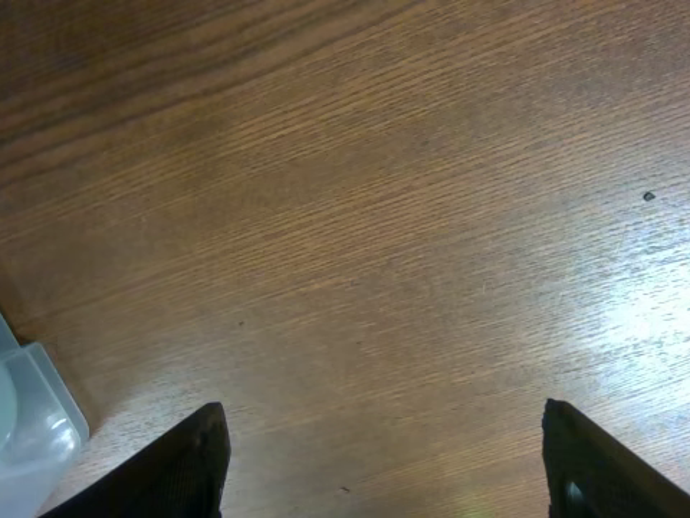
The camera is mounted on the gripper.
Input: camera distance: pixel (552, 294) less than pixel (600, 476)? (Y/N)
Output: N
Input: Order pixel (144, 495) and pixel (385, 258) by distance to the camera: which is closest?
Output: pixel (144, 495)
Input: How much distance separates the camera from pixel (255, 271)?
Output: 245 millimeters
